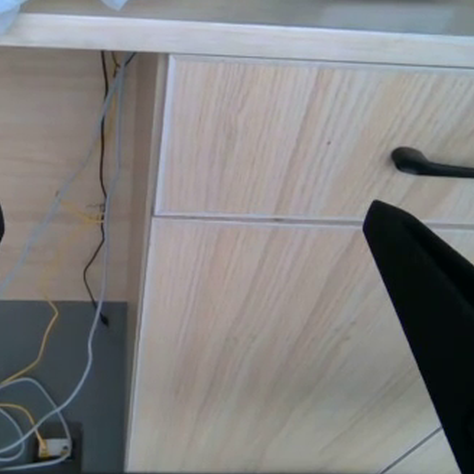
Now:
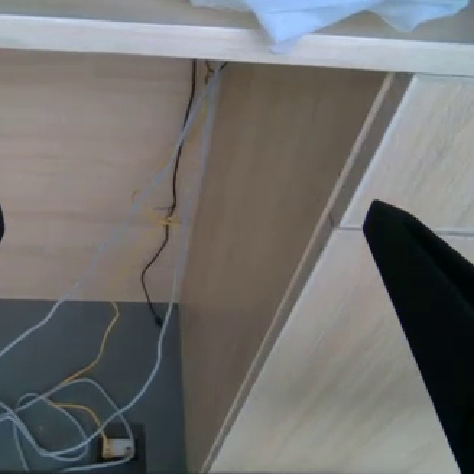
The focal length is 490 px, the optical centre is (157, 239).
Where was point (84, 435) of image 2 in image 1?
[20, 435]
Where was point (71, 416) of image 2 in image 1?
[9, 416]
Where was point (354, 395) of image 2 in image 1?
[243, 391]
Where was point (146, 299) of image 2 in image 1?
[90, 298]
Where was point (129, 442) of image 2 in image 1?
[66, 442]
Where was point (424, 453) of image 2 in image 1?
[338, 450]
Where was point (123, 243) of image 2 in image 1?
[62, 242]
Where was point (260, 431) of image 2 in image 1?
[162, 429]
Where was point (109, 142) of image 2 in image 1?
[33, 139]
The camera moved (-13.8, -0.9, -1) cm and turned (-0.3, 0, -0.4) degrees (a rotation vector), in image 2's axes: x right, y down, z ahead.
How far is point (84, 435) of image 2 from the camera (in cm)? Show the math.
Match in image 1: (20, 435)
Lens distortion: small
Without the rotation = (20, 435) rotated by (0.3, 0, 0.4) degrees = (19, 431)
Disparity in x = 19 - 84 = -65 px
Pixels from centre = 19 - 157 = -138 px
Depth = (focal length × move right - pixels from centre × move ahead) / disparity = (490 × (-13.8) - (-138) × (-1)) / (-65) = (-6762 - 138) / (-65) = -6900 / (-65) = 106.2 cm
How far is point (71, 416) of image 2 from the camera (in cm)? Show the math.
Match in image 1: (9, 416)
Lens distortion: small
Without the rotation = (9, 416) rotated by (0.3, 0, 0.4) degrees = (8, 412)
Disparity in x = 8 - 71 = -63 px
Pixels from centre = 8 - 157 = -149 px
Depth = (focal length × move right - pixels from centre × move ahead) / disparity = (490 × (-13.8) - (-149) × (-1)) / (-63) = (-6762 - 149) / (-63) = -6911 / (-63) = 109.7 cm
